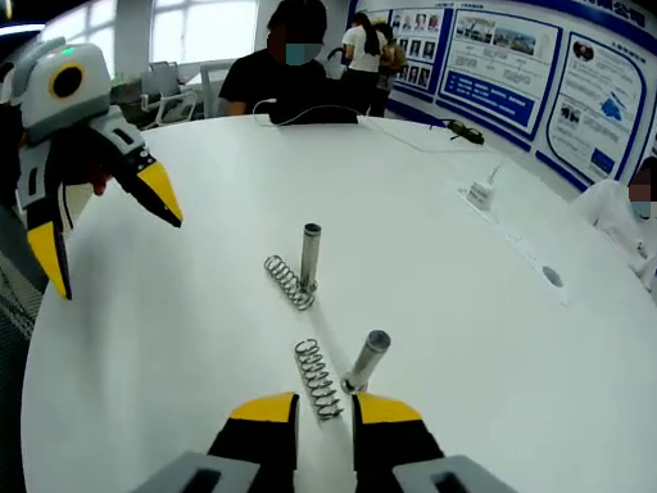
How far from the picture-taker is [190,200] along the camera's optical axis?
291 millimetres

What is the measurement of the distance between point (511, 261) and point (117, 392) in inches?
16.33

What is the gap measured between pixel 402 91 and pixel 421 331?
3.481 meters

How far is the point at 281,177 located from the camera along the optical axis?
0.358 m

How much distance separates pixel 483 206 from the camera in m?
0.371

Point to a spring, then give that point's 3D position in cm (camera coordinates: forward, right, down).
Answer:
(318, 378), at (15.3, -0.6, 8.1)

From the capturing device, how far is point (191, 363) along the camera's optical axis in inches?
5.78

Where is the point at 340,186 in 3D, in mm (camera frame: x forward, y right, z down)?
(358, 16, -81)

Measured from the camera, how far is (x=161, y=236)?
23.6 centimetres

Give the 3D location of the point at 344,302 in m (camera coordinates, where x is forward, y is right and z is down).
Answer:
(0.206, 0.012, 0.043)

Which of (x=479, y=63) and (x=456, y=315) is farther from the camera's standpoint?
(x=479, y=63)

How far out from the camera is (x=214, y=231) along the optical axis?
9.96 inches

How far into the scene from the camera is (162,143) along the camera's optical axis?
459 millimetres

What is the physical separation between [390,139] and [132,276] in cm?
58.9

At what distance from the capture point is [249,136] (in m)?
0.494

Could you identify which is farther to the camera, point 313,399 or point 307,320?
point 307,320

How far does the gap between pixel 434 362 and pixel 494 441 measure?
78mm

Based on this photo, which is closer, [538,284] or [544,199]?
[538,284]
